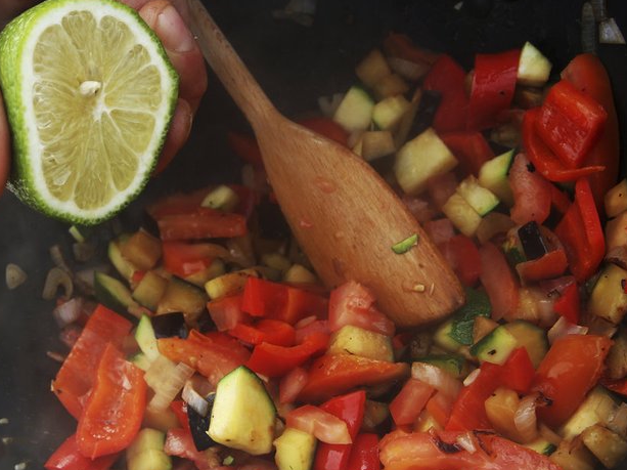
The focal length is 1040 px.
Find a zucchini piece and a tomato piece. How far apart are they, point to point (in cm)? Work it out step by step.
Zucchini piece: at (243, 413), depth ≈ 35.0 cm
Tomato piece: at (611, 131), depth ≈ 36.0 cm
Offset across the image ≈ 15.9 cm
Depth offset = 36.0 - 35.0 = 1.0 cm
Distance = √(offset across the image² + depth offset²) = √(15.9² + 1.0²) = 15.9 cm
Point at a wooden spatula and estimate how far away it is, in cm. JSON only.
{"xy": [336, 200], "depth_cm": 39.0}
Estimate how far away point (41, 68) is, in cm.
32.0
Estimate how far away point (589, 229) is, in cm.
35.3
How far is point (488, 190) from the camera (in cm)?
38.6
